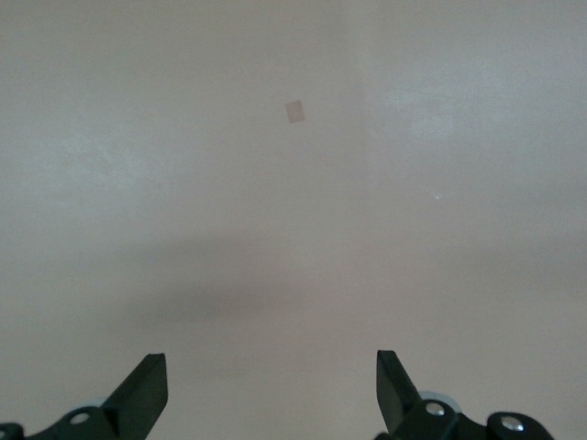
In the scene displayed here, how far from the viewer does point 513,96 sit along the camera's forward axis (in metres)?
0.501

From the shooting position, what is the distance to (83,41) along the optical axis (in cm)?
51.9

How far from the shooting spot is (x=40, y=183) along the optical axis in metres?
0.554

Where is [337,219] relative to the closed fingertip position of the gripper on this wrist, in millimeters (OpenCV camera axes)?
(73, -69, 376)

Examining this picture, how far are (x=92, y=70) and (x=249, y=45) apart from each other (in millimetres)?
239

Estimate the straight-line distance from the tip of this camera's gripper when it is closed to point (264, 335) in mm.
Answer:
430

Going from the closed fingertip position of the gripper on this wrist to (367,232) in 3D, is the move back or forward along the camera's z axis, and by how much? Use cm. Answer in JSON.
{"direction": "forward", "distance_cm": 37.7}

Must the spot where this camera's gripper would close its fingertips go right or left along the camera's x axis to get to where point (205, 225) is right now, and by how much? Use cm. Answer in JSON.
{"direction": "left", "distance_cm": 13.0}

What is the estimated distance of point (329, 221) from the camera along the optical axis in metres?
0.542

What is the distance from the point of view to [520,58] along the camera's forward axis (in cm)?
49.3

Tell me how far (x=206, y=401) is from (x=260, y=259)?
26.4 cm

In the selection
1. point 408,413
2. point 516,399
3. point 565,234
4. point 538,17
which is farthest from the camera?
point 516,399

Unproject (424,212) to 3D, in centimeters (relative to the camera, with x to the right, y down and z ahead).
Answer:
(19.2, -1.8, 53.2)

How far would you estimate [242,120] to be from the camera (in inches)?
20.68

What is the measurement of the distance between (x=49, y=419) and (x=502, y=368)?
76.7 centimetres

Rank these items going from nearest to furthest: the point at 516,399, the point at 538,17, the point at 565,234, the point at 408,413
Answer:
the point at 408,413 < the point at 538,17 < the point at 565,234 < the point at 516,399

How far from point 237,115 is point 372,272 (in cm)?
31.4

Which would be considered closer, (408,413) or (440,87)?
(408,413)

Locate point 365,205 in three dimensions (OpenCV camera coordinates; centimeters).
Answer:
(10.4, -2.7, 53.5)

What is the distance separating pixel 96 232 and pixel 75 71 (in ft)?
0.799

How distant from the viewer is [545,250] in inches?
20.93

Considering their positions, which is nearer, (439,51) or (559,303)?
(439,51)

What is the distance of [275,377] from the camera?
0.585 meters

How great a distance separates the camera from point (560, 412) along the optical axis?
0.569 meters

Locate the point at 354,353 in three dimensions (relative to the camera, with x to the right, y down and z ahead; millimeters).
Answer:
(94, 209, 571)

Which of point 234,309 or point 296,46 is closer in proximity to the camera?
point 296,46

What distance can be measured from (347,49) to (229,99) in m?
0.183
